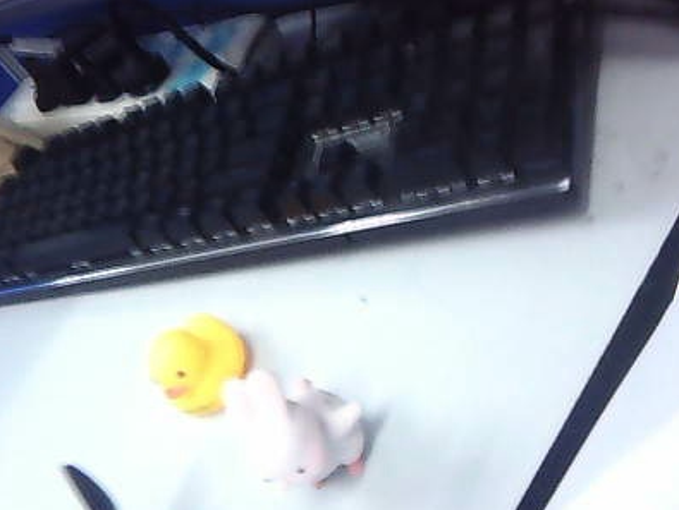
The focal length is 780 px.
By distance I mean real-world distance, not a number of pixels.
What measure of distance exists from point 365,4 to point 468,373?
0.294m

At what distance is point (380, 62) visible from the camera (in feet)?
1.334

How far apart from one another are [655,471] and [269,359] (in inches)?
6.94

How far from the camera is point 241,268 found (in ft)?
1.403

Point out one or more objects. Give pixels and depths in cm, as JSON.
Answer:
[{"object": "duck", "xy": [195, 363], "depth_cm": 34.7}, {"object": "keyboard", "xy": [277, 162], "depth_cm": 40.4}, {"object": "white doll", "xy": [294, 431], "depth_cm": 26.5}]

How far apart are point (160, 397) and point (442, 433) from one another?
15.7 centimetres

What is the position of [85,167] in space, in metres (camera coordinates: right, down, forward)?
(-0.170, -0.059, 0.510)

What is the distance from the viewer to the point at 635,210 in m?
0.329

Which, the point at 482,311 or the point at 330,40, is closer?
the point at 482,311

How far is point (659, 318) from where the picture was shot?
0.963ft

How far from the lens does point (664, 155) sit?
1.117 ft

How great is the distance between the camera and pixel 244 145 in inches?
16.69

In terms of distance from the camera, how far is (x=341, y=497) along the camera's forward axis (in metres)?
0.305

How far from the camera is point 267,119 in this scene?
42.8 cm

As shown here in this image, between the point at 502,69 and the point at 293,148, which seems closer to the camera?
the point at 502,69

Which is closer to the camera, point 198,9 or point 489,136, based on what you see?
point 489,136

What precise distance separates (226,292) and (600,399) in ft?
0.677

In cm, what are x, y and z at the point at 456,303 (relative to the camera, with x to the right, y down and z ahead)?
(5.0, 2.1, 34.0)
